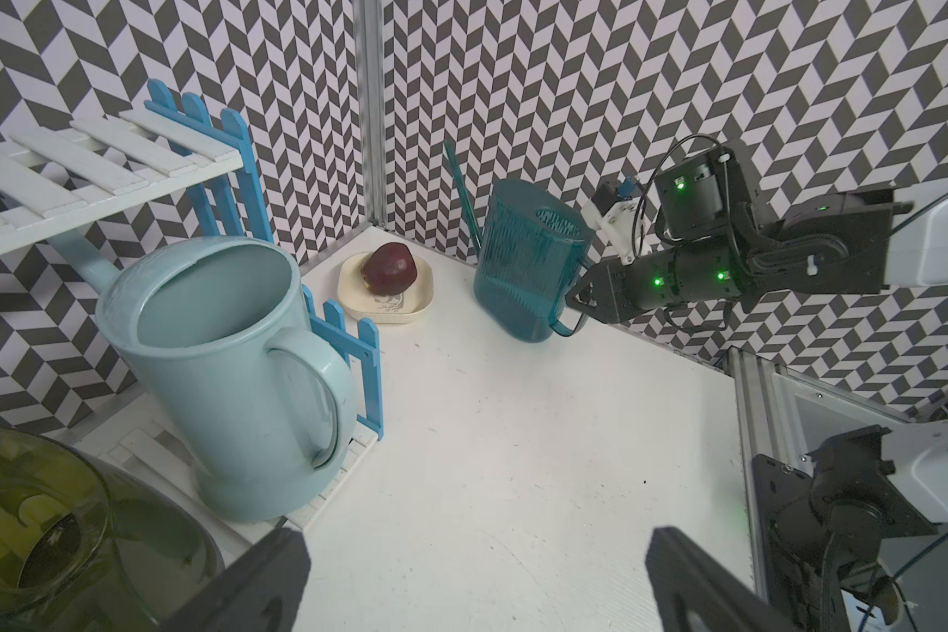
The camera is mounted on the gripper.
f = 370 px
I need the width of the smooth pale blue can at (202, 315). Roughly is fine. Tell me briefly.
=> The smooth pale blue can at (202, 315) measures 10 cm across.
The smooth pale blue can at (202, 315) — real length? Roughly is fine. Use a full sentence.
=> The object referred to as the smooth pale blue can at (202, 315) is roughly 22 cm long.
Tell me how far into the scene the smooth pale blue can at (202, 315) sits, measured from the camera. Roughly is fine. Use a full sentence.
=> From where the picture was taken, the smooth pale blue can at (202, 315) is about 25 cm away.
